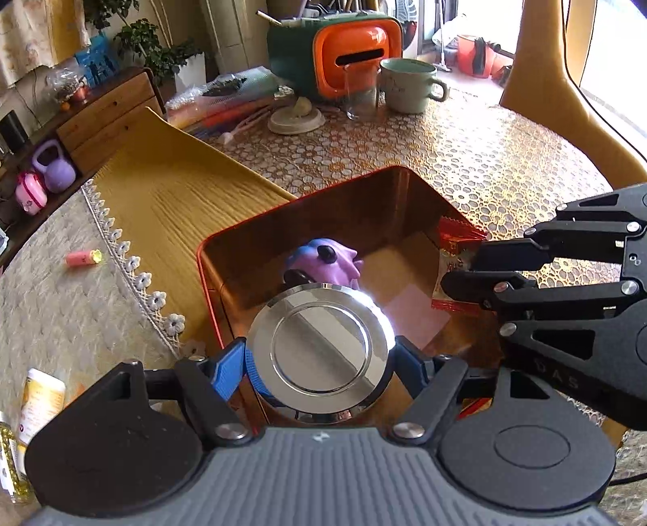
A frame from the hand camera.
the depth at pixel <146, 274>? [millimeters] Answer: 277
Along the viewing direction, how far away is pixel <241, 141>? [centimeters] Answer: 41
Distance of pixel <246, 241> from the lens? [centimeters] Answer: 23
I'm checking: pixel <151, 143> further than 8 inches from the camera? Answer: yes
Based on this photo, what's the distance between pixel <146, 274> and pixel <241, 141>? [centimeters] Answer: 24
